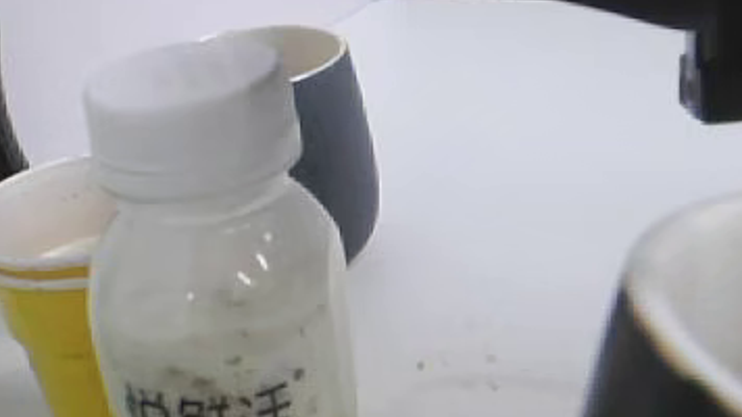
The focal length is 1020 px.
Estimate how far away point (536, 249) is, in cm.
40.6
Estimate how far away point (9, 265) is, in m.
0.271
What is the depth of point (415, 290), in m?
0.390
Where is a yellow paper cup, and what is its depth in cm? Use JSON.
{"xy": [53, 317], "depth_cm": 27.5}
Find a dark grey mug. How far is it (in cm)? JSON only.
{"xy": [330, 136], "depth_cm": 38.6}
